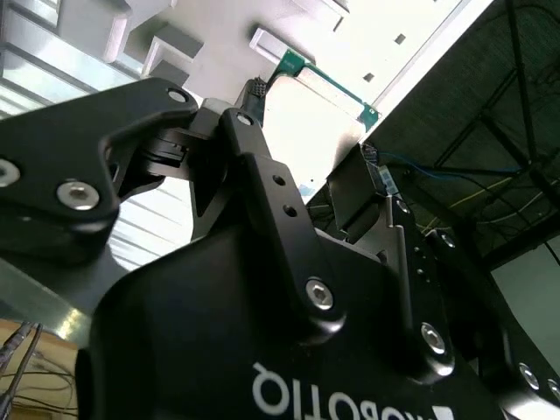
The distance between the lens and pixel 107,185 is 6.8 centimeters.
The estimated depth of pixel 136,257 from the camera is 48.4 centimeters.
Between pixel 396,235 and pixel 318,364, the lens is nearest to pixel 318,364.
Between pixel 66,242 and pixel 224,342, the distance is 3.3 centimeters.
